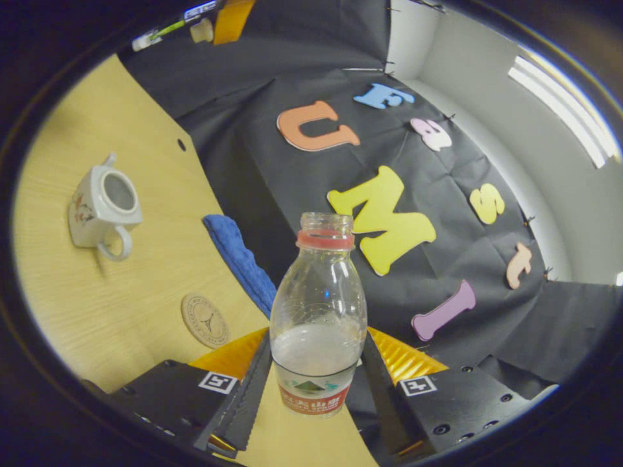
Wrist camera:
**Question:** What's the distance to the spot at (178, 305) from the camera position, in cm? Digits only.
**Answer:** 24.3

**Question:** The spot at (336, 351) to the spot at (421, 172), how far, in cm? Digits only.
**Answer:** 89.5

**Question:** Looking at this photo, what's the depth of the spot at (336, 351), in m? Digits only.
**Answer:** 0.102

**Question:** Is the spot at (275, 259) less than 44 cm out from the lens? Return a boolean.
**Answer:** False

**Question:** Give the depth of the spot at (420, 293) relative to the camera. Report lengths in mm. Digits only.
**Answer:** 638

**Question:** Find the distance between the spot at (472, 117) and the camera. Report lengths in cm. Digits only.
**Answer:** 90.0

